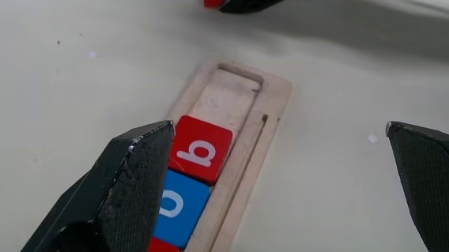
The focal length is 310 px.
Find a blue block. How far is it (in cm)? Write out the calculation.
Position in the image: (185, 197)
Endpoints: (164, 240), (190, 178)
Size in pixels = sqrt((190 - 164)**2 + (240 - 178)**2) = 67 px
Actual size ~ 3.0 cm
Depth = focal length * actual size / size in pixels = 310 * 3.0 / 67 = 13.9 cm
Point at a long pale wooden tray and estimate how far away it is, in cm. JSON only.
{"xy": [231, 95], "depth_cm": 18.7}
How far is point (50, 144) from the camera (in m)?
0.162
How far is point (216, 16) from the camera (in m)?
0.228
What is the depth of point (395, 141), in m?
0.097
